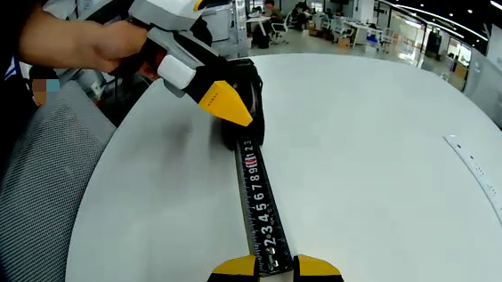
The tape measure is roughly 1 inch across.
